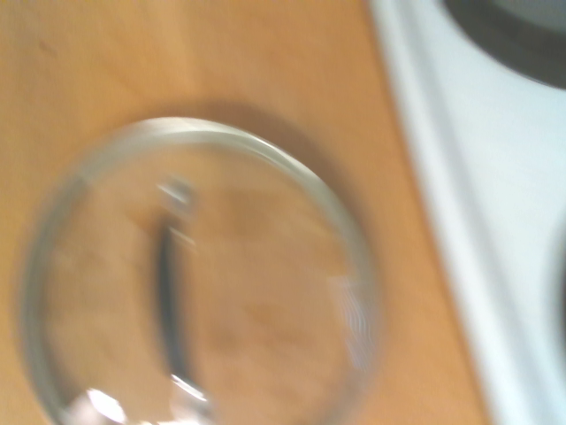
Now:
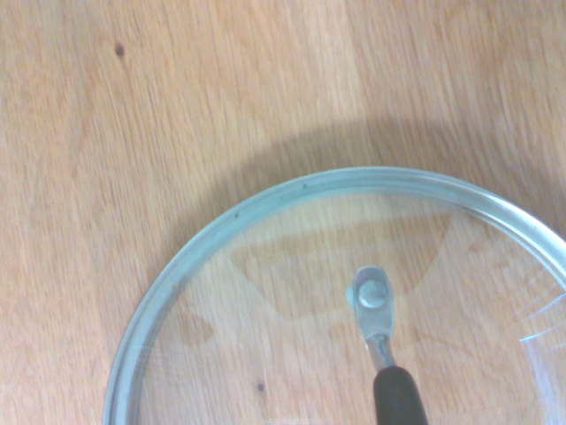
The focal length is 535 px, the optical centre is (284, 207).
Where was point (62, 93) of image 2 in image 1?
[38, 80]
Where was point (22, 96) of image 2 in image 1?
[12, 82]
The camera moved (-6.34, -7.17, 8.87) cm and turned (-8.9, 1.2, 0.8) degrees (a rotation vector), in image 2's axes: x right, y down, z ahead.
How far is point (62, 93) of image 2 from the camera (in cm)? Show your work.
In image 1: (38, 80)
Lens distortion: small
Without the rotation = (38, 80) rotated by (8.9, -1.2, -0.8) degrees = (9, -10)
Disparity in y = -10 - 93 = -103 px
Pixels from centre = -10 - 207 = -217 px
Depth = (focal length · move down - pixels from centre · move ahead) / disparity = (535 · (-7.17) - (-217) · 8.87) / (-103) = (-3835.95 - (-1924.79)) / (-103) = -1911.16 / (-103) = 18.6 cm
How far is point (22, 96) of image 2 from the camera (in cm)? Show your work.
In image 1: (12, 82)
Lens distortion: small
Without the rotation = (12, 82) rotated by (8.9, -1.2, -0.8) degrees = (-19, -7)
Disparity in y = -7 - 96 = -103 px
Pixels from centre = -7 - 207 = -214 px
Depth = (focal length · move down - pixels from centre · move ahead) / disparity = (535 · (-7.17) - (-214) · 8.87) / (-103) = (-3835.95 - (-1898.18)) / (-103) = -1937.77 / (-103) = 18.8 cm
